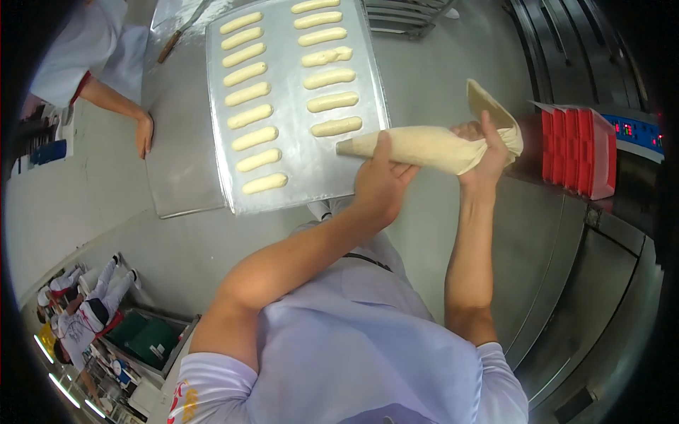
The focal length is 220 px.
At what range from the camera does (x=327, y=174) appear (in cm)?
38.6

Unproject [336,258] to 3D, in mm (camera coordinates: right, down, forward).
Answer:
(-3, 64, 314)

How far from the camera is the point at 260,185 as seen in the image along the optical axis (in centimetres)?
38.3

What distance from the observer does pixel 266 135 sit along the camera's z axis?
351 mm

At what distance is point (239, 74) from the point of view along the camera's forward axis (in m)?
0.314

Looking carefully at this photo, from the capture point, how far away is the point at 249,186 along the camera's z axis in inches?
15.16

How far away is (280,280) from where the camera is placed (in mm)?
287

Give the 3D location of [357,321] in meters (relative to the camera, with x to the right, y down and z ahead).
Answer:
(0.023, 0.132, 0.247)

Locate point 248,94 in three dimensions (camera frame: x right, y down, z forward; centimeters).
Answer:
(-16.4, -21.9, 32.9)

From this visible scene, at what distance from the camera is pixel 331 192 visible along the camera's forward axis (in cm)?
39.3

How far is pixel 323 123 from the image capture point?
0.354m

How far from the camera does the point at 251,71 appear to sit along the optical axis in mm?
314
